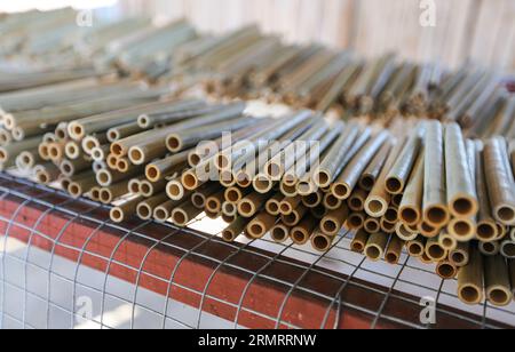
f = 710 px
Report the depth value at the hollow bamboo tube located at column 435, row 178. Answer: Roughly 31.0 cm.
